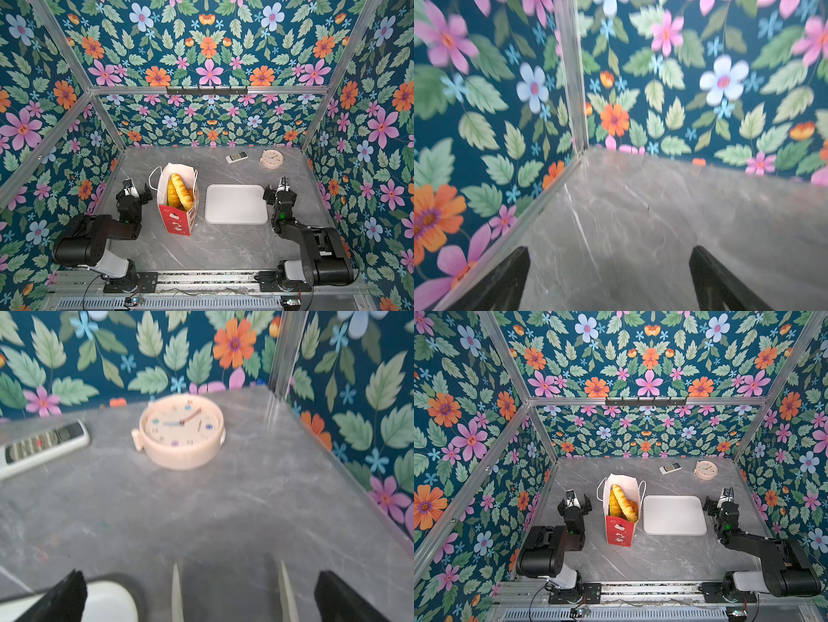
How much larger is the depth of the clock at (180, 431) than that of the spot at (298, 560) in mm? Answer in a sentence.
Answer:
Relative to the spot at (298, 560), the clock at (180, 431) is further back by 82 mm.
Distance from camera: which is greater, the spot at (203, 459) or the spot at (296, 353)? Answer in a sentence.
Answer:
Of the spot at (203, 459) and the spot at (296, 353), the more distant from the viewpoint is the spot at (296, 353).
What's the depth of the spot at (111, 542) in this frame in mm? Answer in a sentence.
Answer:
The distance between the lens and the spot at (111, 542) is 259 mm.
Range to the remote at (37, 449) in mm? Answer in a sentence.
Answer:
The remote at (37, 449) lies at roughly 328 mm from the camera.
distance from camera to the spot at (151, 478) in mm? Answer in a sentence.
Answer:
The spot at (151, 478) appears at a camera distance of 318 mm.
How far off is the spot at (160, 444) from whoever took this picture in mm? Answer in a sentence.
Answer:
The distance from the camera to the spot at (160, 444) is 315 mm.
